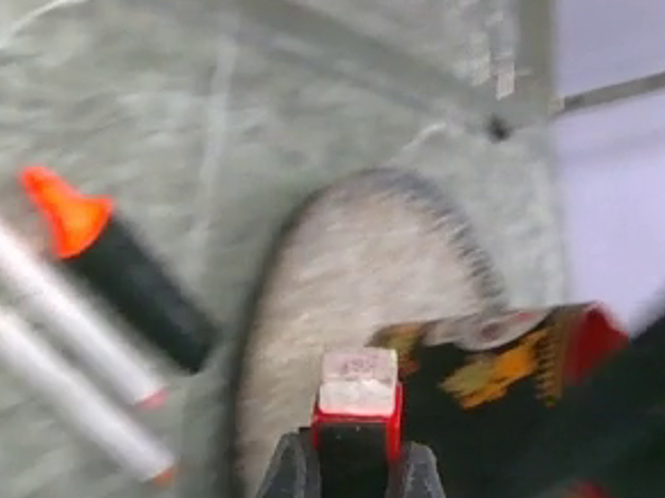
What's the orange-tipped black marker's width? Use a full sentence.
=> In reality, the orange-tipped black marker is 2.3 centimetres wide.
Whats the length of the orange-tipped black marker
Use a full sentence.
=> The longest side of the orange-tipped black marker is approximately 9.7 centimetres.
